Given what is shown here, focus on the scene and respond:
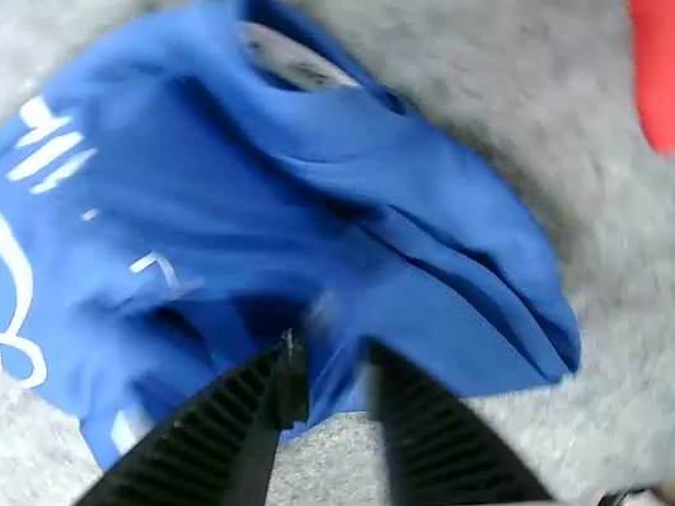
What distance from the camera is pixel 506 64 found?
0.171 m

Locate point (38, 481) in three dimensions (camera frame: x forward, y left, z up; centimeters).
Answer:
(24.4, 12.8, -9.8)

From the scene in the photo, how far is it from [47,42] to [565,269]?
7.15 inches

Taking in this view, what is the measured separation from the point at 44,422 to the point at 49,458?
0.020 m

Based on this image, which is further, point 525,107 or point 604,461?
point 604,461

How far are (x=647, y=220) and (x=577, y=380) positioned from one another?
0.069 meters

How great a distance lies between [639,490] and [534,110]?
177 millimetres

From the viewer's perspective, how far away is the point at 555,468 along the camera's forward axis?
24.5cm

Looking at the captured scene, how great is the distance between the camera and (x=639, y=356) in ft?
0.723

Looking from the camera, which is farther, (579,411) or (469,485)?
(579,411)

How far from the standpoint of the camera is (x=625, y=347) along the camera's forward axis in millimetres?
219

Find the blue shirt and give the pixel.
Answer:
(259,192)

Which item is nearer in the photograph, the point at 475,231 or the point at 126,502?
the point at 126,502

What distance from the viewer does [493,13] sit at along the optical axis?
165 mm

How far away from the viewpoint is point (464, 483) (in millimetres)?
85

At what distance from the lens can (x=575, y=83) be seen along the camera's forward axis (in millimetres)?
174

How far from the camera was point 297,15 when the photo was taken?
0.526ft

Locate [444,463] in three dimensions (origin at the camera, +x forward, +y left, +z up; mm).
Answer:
(90, -17, -33)
